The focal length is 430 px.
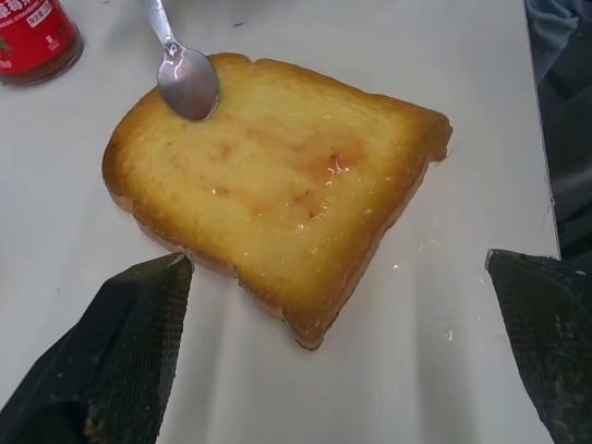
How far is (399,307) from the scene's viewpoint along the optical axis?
0.521 feet

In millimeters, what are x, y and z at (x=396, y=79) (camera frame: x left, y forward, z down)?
(-51, 219, -73)

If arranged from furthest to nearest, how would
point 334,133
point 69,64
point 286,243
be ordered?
point 69,64
point 334,133
point 286,243

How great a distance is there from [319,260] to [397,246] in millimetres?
37

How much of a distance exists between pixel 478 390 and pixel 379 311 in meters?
0.04

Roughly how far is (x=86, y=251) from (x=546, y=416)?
17.9 cm

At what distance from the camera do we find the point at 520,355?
0.09m

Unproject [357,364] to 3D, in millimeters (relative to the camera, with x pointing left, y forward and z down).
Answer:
(-21, 150, 50)

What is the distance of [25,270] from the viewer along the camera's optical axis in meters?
0.19

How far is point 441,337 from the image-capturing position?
15.1 centimetres

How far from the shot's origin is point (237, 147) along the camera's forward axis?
18.5 centimetres

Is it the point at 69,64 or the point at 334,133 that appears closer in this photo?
the point at 334,133

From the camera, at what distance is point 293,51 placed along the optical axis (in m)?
0.24

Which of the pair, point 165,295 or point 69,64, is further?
point 69,64

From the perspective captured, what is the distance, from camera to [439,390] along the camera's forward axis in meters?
0.14

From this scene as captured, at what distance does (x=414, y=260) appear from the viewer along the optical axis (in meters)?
0.17

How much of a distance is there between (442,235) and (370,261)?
32 millimetres

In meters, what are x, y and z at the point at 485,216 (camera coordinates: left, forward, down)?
(-0.077, 0.173, -0.002)

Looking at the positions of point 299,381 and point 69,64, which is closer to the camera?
point 299,381

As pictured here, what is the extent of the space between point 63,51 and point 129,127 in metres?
0.09

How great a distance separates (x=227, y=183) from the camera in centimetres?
17.5

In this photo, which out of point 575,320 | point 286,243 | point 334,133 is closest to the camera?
point 575,320

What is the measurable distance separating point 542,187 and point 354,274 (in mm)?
92
